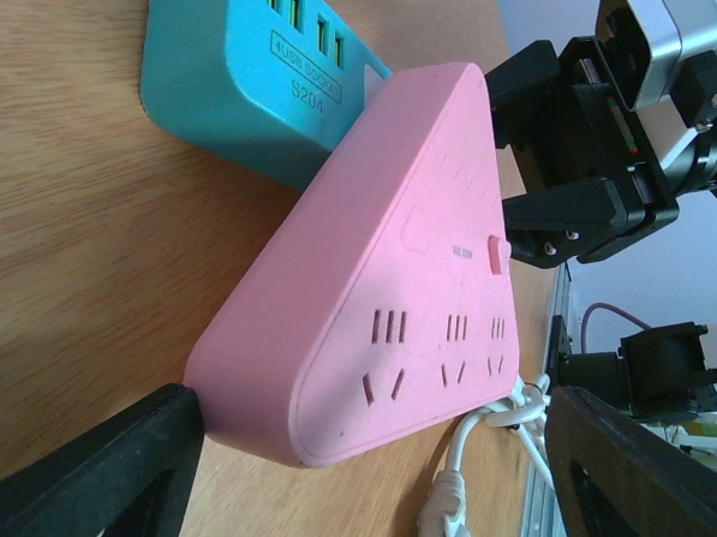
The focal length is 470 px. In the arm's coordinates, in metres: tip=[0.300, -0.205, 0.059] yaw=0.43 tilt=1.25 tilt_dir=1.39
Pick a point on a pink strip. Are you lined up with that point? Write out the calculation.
Pink strip: at (387, 285)
Where the gripper would land if lowered vertically: (360, 412)
Offset right in the image ≈ 0.002 m
Offset up in the image ≈ 0.028 m
Image right, in the arm's axes = (cos(yaw), sin(yaw)) = (cos(0.43), sin(0.43)) = (0.909, 0.417)
Image up, in the arm's axes = (-sin(yaw), cos(yaw)) = (-0.417, 0.909)
Move = offset right × image right + offset up × image up = 0.002 × (0.909, 0.417) + 0.028 × (-0.417, 0.909) = (-0.010, 0.026) m
New position = tip + move = (0.300, -0.205) + (-0.010, 0.026) = (0.290, -0.179) m
Distance to move = √((-0.010)² + 0.026²) = 0.028 m
Lined up (within 0.02 m)? 0.028 ≥ 0.02, so no
